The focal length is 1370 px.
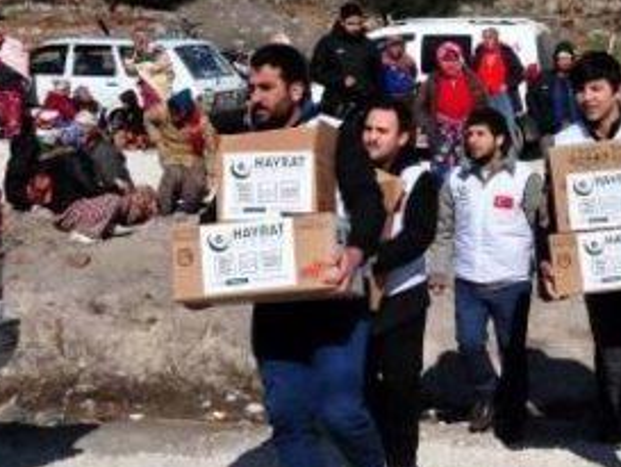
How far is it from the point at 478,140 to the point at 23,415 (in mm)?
3450

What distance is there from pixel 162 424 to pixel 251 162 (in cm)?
314

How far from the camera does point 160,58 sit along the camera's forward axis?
67.7 feet

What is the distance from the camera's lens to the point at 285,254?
5.00 meters

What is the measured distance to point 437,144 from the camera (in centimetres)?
1316

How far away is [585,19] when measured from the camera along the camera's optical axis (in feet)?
246

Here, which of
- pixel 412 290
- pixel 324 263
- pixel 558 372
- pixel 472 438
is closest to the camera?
pixel 324 263

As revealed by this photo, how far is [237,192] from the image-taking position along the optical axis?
513 centimetres

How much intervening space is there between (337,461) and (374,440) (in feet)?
4.46

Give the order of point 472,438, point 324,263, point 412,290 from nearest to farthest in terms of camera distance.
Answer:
point 324,263 → point 412,290 → point 472,438

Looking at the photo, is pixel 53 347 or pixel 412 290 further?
pixel 53 347

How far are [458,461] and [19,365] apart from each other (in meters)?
3.55

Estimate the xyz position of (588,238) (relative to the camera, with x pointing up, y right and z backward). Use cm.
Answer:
(-2, 115, -564)

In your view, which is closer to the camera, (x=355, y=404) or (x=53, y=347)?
(x=355, y=404)

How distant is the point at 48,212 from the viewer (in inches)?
475

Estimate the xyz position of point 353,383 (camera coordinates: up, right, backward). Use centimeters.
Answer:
(-57, 17, -527)

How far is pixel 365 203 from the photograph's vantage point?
5157mm

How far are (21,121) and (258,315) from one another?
865cm

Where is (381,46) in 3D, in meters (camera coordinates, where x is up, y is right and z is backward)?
(1.91, 0.72, -13.96)

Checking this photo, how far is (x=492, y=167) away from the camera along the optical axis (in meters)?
6.72

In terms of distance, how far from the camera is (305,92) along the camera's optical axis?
5.33m

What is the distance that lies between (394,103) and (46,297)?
463 cm

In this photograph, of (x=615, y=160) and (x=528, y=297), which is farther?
(x=528, y=297)
